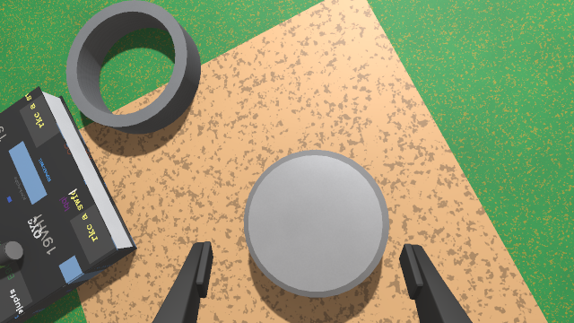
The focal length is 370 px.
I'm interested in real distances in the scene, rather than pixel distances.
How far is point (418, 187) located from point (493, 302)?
8.0 cm

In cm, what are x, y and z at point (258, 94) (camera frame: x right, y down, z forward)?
(-2.0, -4.8, 26.8)

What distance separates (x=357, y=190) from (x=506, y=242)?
0.10m

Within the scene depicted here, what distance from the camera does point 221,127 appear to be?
0.27 m

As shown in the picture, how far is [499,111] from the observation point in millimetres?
239

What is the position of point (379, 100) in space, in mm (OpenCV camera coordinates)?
(62, -41, 252)

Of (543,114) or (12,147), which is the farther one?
(12,147)

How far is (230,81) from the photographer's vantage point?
273 millimetres

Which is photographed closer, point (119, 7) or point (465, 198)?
point (465, 198)

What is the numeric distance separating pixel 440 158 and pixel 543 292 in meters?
0.10

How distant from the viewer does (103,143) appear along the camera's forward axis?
284mm

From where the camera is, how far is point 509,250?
227 mm

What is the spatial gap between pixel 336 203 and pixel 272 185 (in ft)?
0.13

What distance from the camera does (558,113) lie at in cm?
23.2

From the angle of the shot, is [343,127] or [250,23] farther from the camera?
[250,23]

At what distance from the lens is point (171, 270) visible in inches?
10.27

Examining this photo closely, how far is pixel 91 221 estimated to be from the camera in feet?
0.83
